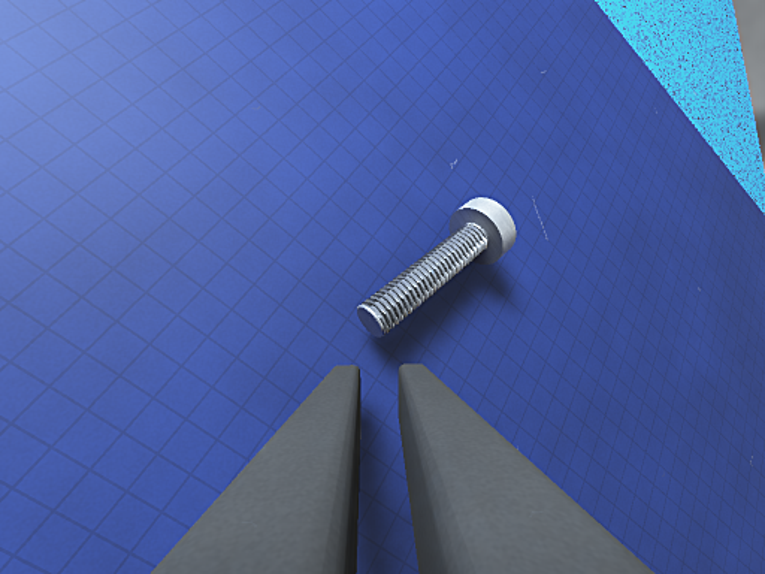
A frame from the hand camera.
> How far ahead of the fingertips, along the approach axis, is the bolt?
Around 1.9 centimeters forward.
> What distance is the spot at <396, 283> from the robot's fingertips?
My estimate: 3.2 centimeters.
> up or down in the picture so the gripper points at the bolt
Nudge it up.
